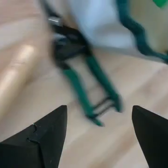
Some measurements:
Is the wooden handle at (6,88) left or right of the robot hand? left
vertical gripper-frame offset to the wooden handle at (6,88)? 0.004 m up
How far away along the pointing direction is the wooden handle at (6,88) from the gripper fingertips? 0.036 m
